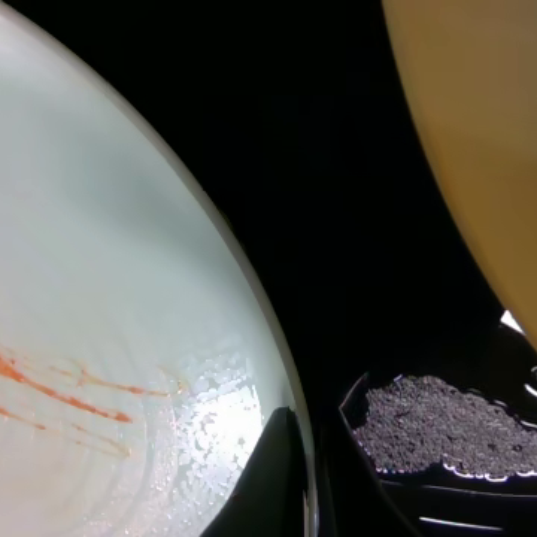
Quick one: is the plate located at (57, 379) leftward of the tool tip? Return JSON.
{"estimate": true}
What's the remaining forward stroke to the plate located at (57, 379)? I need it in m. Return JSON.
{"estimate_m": 0.014}
